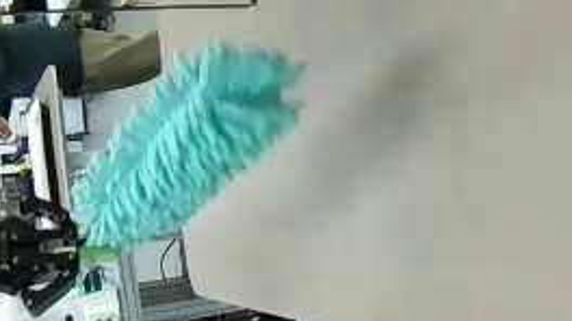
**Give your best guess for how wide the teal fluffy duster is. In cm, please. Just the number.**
9

